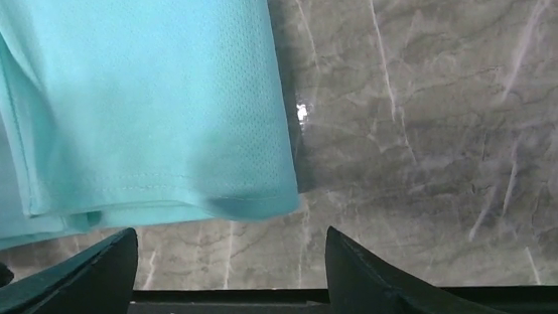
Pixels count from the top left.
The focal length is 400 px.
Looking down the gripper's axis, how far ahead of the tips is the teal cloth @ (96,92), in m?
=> Roughly 0.071 m
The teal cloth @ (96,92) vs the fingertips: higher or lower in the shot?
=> Higher
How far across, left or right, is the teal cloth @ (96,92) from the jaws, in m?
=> Left 0.064 m
